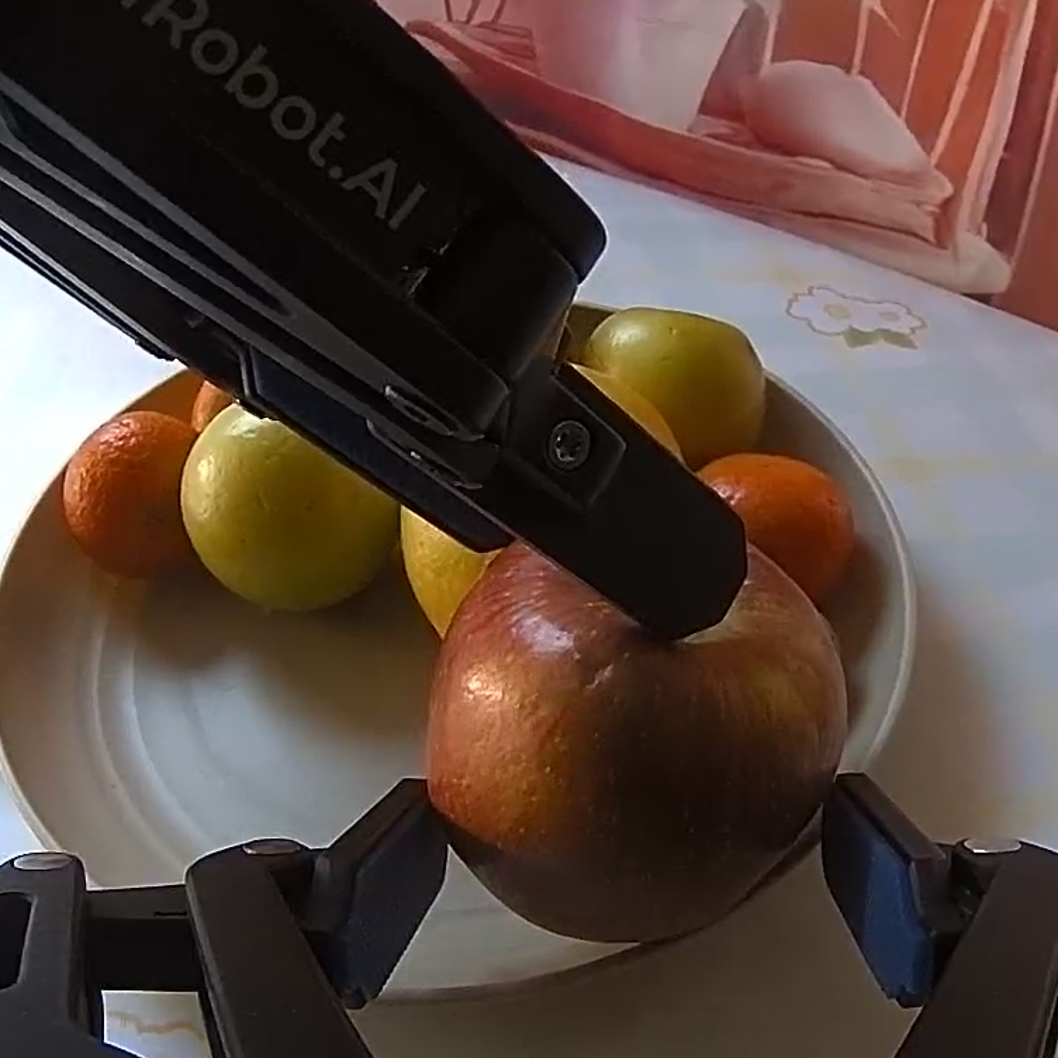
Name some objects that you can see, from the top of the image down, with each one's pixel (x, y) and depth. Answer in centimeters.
yellow fruit: [702, 376]; 22.8 cm
yellow fruit: [273, 517]; 19.6 cm
yellow fruit: [441, 570]; 18.8 cm

